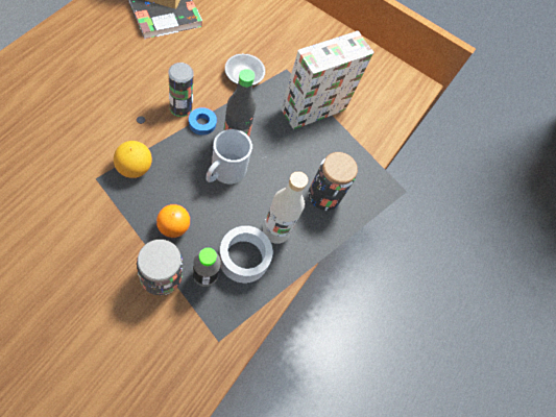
> how far away is the bottle seen at (285, 210) from the camera in this shot
Use mm. Roughly is fine.
919 mm
> The mug seen at (231, 149) is how far from the camera in mm? Roughly is fine.
1107 mm
> Which is nearest the camera out of point (293, 393) and point (248, 273)?
point (248, 273)
> Is the separation between point (73, 94) and the camera under 2000 mm?
yep
